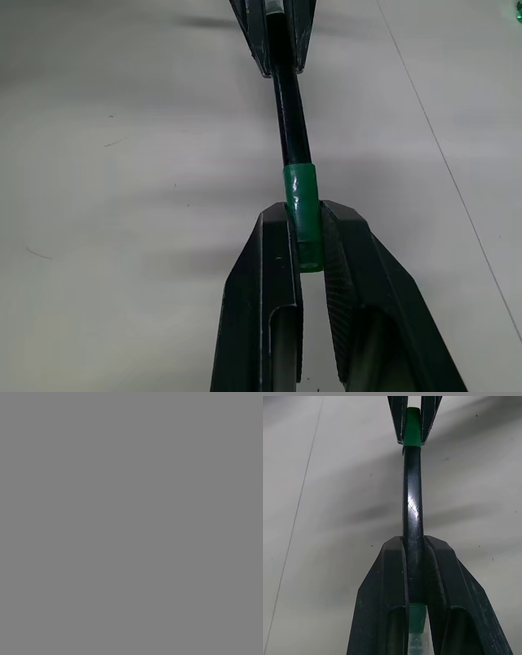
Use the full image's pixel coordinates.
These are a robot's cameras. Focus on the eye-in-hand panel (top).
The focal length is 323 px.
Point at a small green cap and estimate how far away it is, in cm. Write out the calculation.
Pixel: (300, 208)
Opposite edges: (298, 163), (312, 272)
Span in the image = √((312 − 298)² + (272 − 163)²) = 110 px
Actual span ≈ 3.3 cm
Depth = focal length × actual span ÷ span in the image = 323 × 3.3 ÷ 110 = 9.7 cm
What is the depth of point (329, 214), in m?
0.085
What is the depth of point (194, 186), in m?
0.195
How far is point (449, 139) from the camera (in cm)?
28.8
